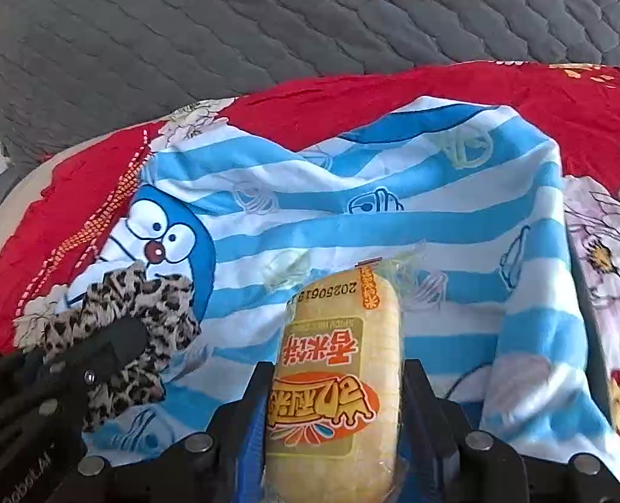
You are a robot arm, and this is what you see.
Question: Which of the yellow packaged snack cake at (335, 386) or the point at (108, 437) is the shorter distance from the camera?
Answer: The yellow packaged snack cake at (335, 386).

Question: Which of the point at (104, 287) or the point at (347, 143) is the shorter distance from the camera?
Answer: The point at (104, 287).

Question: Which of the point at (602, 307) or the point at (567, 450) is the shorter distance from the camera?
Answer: The point at (567, 450).

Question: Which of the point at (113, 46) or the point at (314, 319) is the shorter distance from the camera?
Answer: The point at (314, 319).

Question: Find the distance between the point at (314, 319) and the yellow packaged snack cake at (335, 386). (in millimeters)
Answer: Around 25 millimetres.

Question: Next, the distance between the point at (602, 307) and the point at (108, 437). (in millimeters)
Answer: Around 274 millimetres.

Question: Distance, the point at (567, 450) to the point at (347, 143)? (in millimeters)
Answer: Around 200 millimetres.

